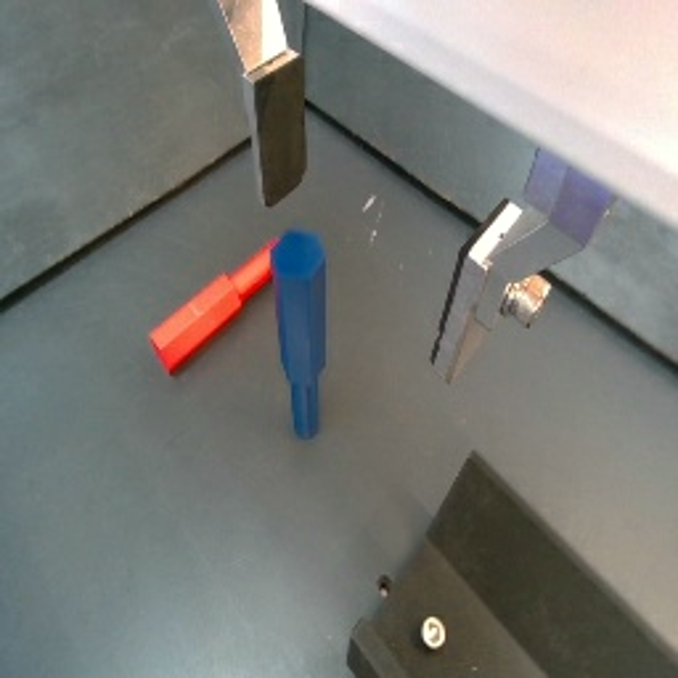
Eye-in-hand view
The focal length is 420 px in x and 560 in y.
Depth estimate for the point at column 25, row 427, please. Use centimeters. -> 23.7 cm.
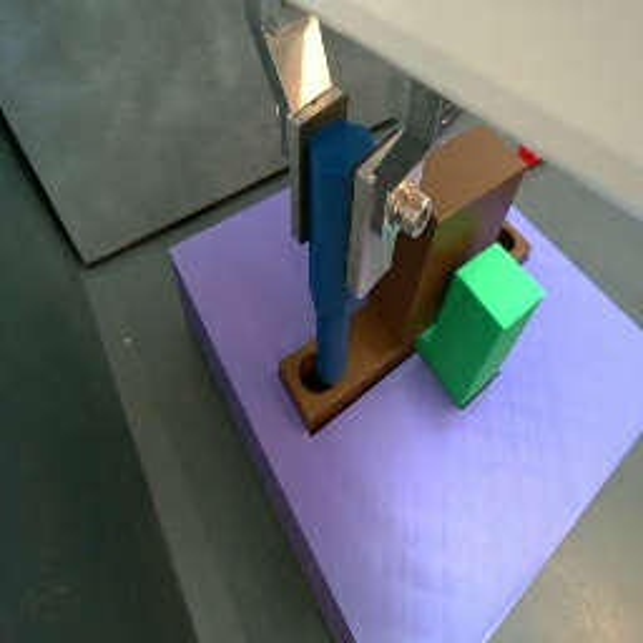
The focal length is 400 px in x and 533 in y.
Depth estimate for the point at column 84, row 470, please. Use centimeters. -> 18.6 cm.
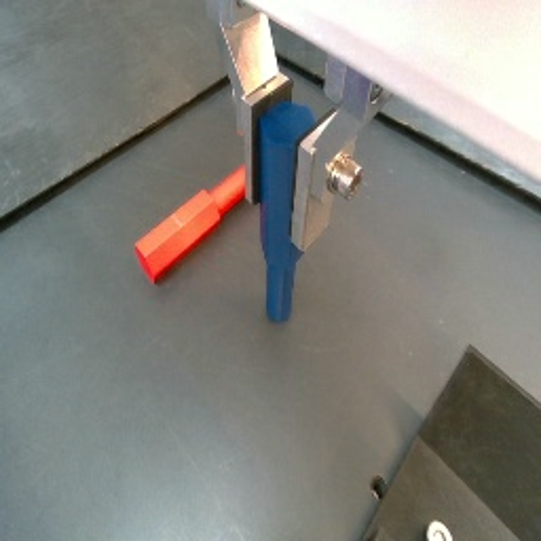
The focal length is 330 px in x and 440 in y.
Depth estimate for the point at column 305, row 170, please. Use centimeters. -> 12.2 cm.
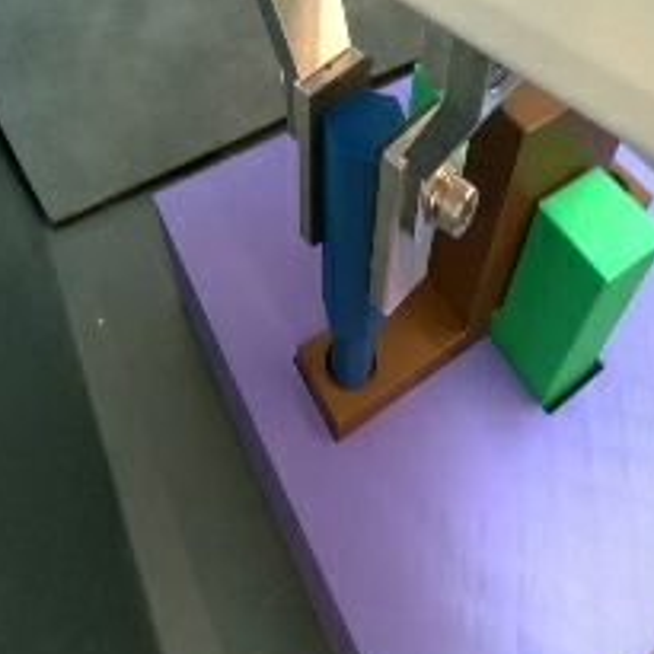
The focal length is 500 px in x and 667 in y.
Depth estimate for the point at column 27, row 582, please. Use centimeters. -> 14.9 cm.
